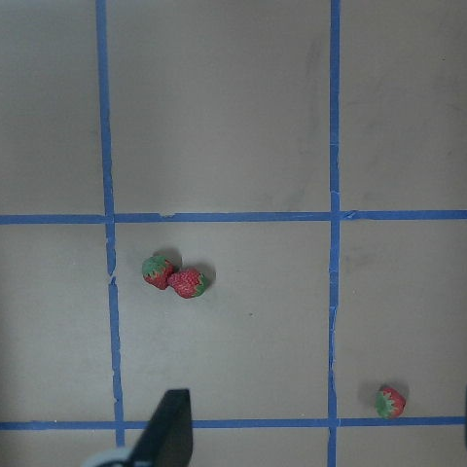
check: width of the strawberry at pixel (189, 282) < 5.1 cm? True or false?
True
What depth would a depth sensor at the camera report for the strawberry at pixel (189, 282)? Round it. Reply in plain English.
Close to 47 cm.
